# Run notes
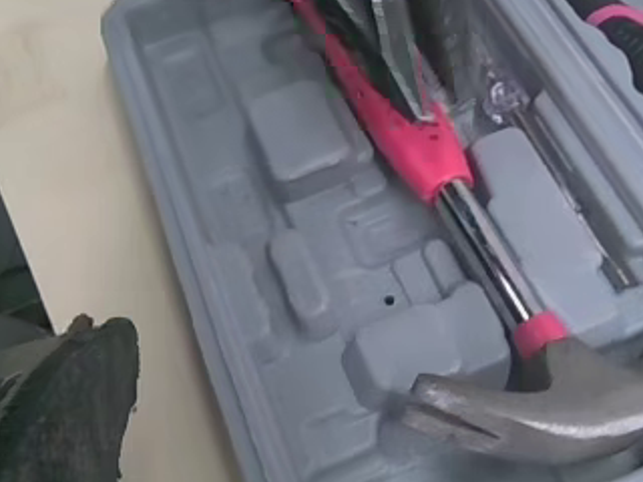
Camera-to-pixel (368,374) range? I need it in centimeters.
18.7
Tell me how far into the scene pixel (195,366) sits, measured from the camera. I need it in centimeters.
20.7
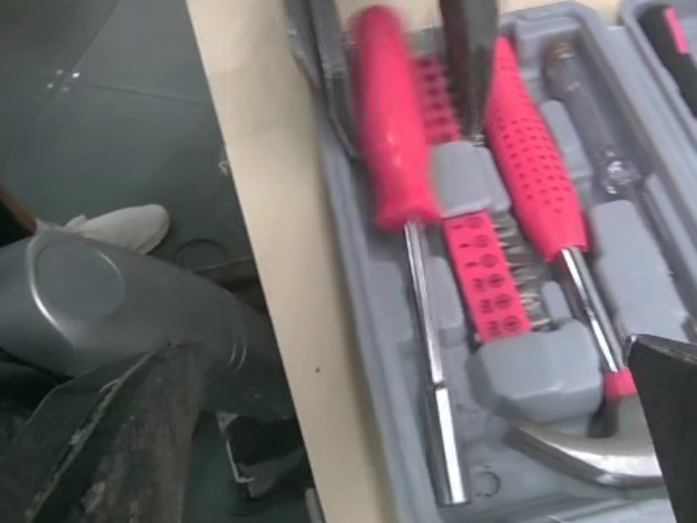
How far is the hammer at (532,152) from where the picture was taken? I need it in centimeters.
21.6
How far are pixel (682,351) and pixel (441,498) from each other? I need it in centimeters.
10.7
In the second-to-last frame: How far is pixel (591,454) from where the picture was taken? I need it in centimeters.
17.2
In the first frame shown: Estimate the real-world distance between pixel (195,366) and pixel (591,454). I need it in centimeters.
10.0
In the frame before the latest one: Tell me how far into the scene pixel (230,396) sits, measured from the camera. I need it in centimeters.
18.6
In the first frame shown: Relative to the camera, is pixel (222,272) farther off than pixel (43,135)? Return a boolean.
False
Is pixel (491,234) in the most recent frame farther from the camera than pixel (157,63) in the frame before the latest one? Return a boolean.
False
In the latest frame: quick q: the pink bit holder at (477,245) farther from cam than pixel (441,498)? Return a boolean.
True
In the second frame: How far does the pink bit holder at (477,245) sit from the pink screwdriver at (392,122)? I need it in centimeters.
5.1
